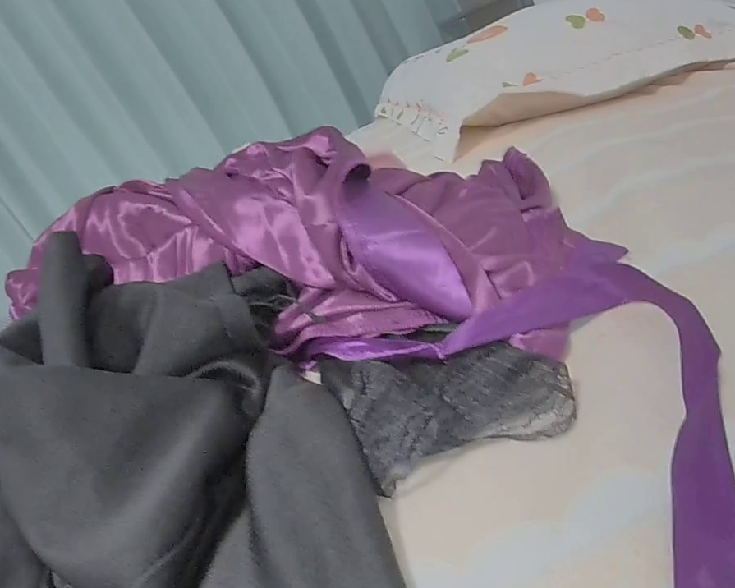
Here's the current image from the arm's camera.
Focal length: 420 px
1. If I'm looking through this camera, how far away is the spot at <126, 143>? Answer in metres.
about 1.276 metres
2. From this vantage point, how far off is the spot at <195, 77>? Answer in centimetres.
about 123.1 centimetres
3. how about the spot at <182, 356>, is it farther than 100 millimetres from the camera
yes
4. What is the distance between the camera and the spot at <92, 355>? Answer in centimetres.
about 15.5 centimetres
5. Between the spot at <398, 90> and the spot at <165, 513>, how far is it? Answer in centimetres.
about 83.8 centimetres
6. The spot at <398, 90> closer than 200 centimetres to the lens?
yes
